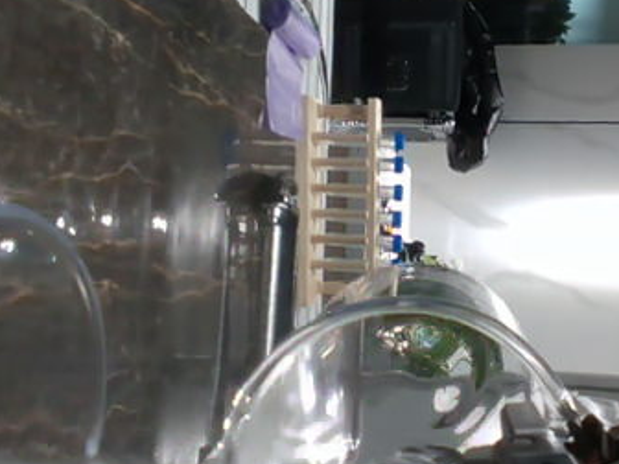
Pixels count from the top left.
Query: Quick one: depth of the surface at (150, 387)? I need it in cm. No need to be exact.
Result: I'd estimate 57 centimetres.
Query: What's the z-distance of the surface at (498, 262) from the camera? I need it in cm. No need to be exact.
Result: Estimated at 396 centimetres.
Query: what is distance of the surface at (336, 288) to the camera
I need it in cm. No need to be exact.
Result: That's 103 centimetres.
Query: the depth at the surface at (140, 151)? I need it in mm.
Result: It's 549 millimetres away.
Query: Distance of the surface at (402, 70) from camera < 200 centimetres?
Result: no
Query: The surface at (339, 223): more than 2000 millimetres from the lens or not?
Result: no
